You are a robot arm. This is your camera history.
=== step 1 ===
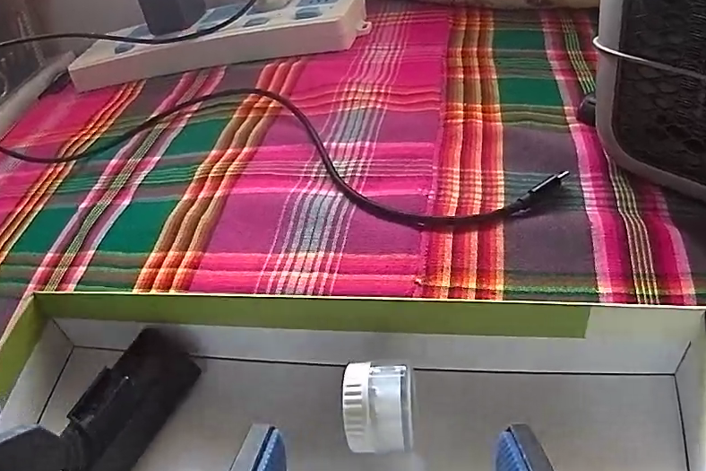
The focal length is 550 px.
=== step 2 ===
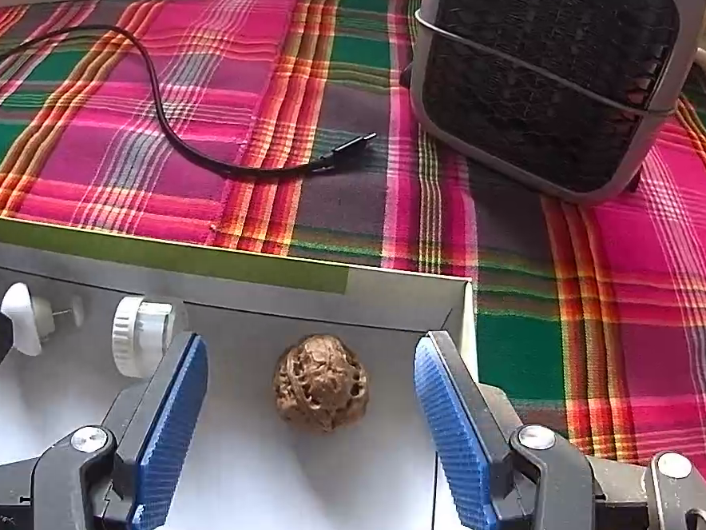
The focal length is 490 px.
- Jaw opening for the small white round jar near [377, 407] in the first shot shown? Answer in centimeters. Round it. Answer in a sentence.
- My estimate is 2 centimetres.
